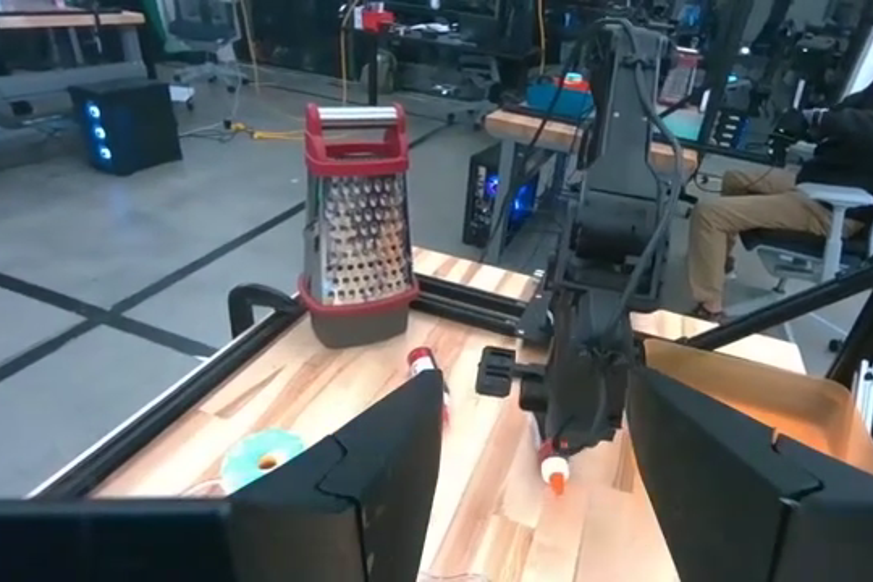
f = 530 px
**The grater at x=358, y=285 — real length in centimeters?**
A ruler laid along the grater at x=358, y=285 would read about 31 cm.

**Distance between the grater at x=358, y=285 and the bottle at x=419, y=358 please
Use centimeters.**
In the real scene, the grater at x=358, y=285 and the bottle at x=419, y=358 are separated by 12 cm, point to point.

**The grater at x=358, y=285: how wide in centimeters?**
Edge to edge, the grater at x=358, y=285 spans 13 cm.

